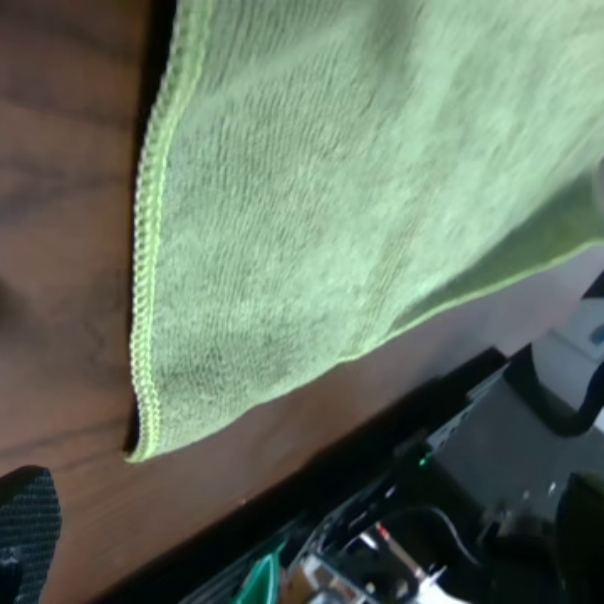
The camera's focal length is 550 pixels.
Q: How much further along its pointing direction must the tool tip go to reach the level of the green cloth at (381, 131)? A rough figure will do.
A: 9 centimeters.
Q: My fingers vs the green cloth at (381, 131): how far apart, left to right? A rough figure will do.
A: Right by 2 centimeters.
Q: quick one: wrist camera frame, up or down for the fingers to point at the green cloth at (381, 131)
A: Up.
